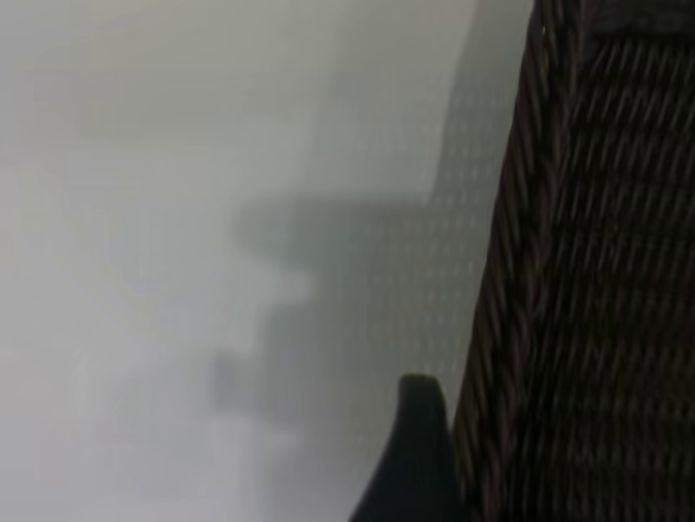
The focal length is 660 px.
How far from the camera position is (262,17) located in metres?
0.31

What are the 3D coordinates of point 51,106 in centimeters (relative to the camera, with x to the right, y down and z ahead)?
(-13.9, -7.5, 30.7)

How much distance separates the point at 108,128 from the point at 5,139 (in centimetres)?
4.7

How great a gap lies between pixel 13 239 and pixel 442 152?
200 mm

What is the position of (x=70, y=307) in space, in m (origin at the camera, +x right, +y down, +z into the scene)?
(-0.130, 0.017, 0.305)

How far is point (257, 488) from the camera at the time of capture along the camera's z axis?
0.30 m

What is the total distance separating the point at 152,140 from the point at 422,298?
0.14 meters

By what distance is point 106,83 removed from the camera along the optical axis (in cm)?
30.7

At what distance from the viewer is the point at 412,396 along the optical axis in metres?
0.12

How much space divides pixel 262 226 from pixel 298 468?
0.11m

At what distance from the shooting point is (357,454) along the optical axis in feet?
0.99

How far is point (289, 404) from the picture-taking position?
303 mm

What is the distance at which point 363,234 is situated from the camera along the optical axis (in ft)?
1.00

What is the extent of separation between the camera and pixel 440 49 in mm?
305
